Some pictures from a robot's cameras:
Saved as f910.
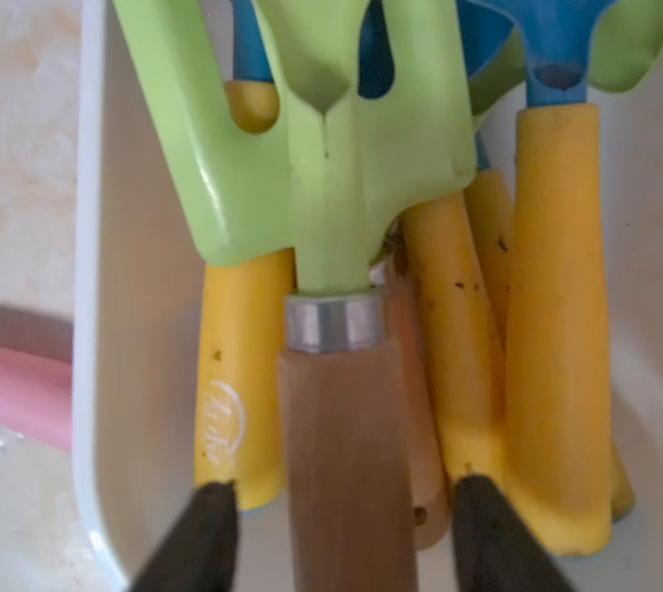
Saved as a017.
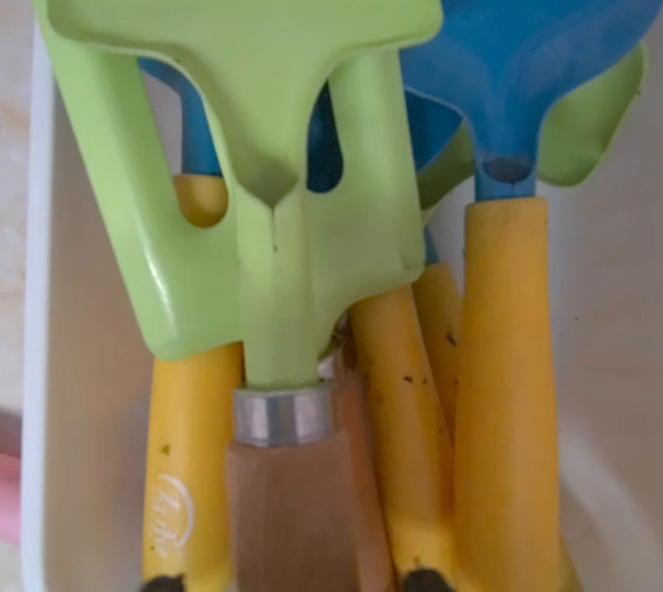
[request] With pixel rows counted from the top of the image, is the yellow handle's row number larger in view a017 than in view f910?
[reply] yes
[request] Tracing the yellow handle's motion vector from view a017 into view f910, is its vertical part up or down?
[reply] up
